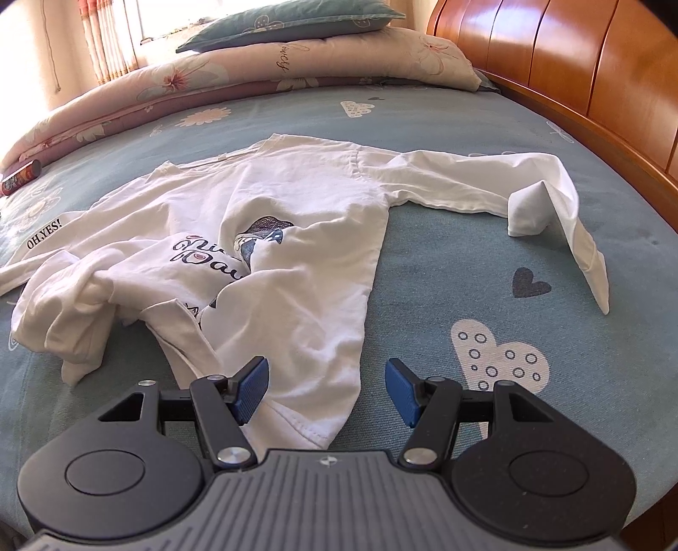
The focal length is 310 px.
camera range to the spot at pixel (414, 176) ... 32.8 cm
the spot at pixel (497, 123) depth estimate ... 52.5 cm
range to the spot at pixel (178, 243) ... 22.1 cm
the spot at pixel (236, 296) observed depth ... 17.8 cm
